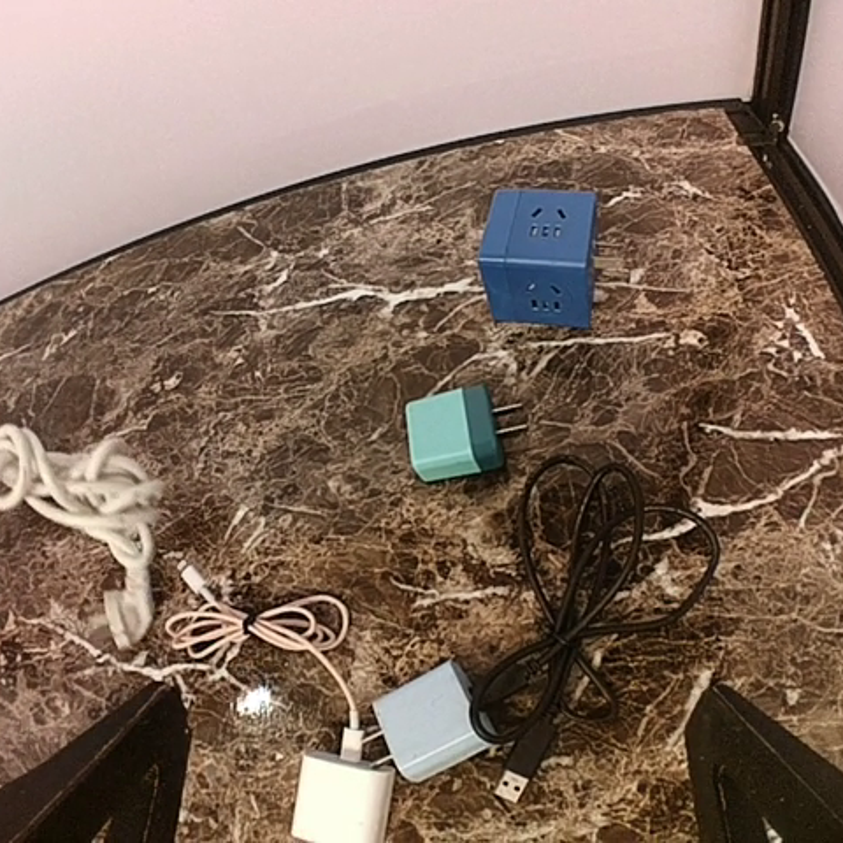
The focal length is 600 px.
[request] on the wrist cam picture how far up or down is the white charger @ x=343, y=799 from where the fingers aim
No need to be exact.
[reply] down 167 millimeters
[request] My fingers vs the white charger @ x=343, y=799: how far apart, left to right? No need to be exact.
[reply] left 44 millimeters
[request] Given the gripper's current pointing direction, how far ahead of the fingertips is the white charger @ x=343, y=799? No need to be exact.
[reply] approximately 76 millimeters
